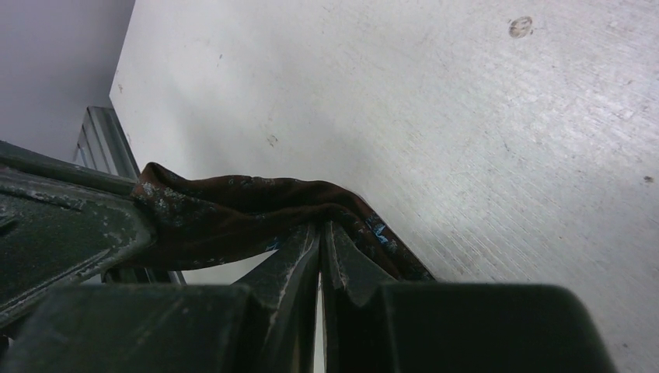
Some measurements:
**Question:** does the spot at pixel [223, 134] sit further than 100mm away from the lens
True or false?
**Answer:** True

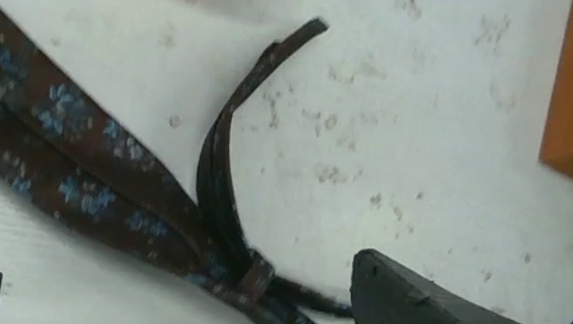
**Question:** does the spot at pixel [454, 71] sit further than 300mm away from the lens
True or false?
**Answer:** True

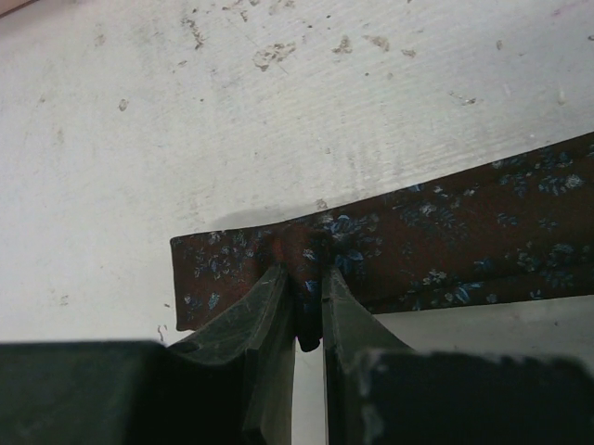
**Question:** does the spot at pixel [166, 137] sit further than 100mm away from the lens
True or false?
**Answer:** True

